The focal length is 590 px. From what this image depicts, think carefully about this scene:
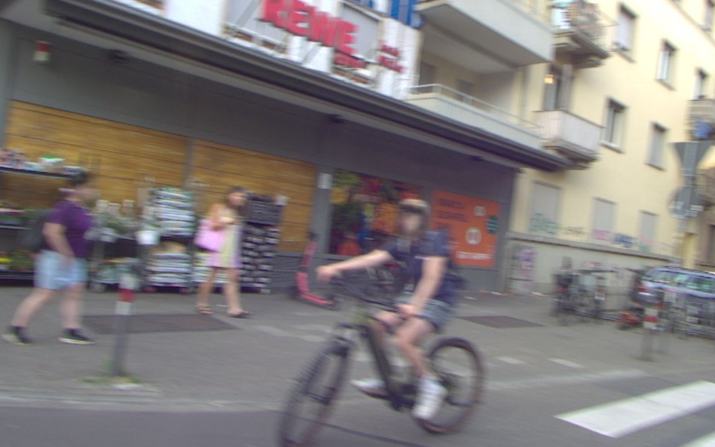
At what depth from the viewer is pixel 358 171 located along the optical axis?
1287 cm

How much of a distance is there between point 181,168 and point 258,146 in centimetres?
150

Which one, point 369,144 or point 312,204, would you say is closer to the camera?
point 312,204

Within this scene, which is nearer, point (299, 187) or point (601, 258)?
point (299, 187)

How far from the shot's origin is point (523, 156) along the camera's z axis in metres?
13.9

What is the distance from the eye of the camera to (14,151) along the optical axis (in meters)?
8.73

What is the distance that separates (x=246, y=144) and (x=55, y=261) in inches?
223

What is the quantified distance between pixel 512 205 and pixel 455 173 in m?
2.64

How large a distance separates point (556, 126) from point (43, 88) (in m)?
12.8

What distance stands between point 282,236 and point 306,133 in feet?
6.59

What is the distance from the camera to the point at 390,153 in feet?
44.1

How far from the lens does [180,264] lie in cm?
936

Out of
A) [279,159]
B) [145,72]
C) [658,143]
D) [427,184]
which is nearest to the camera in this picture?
[145,72]

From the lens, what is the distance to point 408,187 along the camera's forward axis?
45.6 feet

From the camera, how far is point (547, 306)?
1444 cm

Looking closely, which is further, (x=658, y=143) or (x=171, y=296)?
(x=658, y=143)

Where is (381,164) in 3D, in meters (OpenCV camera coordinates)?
(0.56, -1.27, 13.26)

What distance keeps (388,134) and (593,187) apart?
32.6ft

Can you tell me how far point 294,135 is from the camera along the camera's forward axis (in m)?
11.7

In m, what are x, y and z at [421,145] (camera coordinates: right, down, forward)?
(1.54, -1.78, 14.08)

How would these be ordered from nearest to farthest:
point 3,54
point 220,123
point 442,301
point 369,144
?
point 442,301, point 3,54, point 220,123, point 369,144

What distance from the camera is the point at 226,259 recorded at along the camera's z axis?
8.07 metres

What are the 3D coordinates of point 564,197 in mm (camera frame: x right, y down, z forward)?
(6650, -823, 18631)
